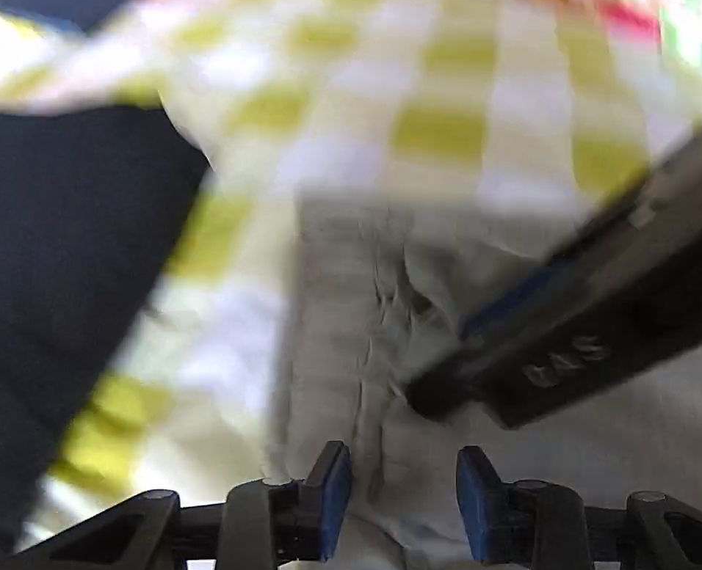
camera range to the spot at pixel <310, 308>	21 centimeters
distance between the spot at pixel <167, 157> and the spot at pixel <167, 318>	9 centimeters
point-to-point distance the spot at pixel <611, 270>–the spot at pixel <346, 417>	10 centimeters
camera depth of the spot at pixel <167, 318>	24 centimeters
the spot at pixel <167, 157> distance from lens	27 centimeters
